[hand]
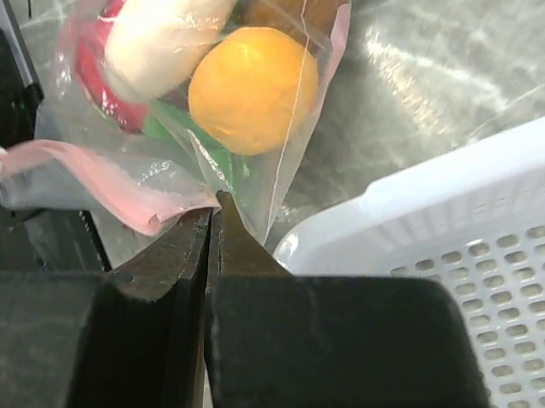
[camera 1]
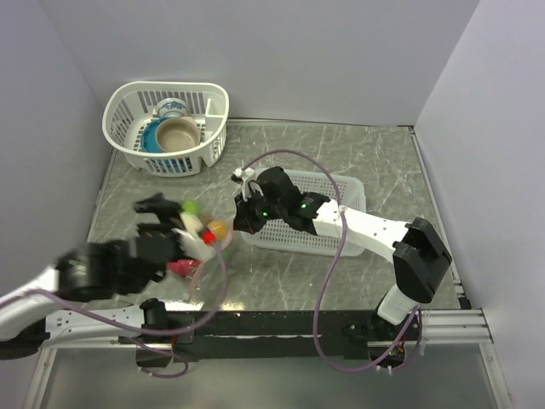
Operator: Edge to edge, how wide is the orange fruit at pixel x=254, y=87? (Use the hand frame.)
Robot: 5.5 cm.
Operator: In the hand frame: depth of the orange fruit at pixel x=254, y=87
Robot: 19.2 cm.
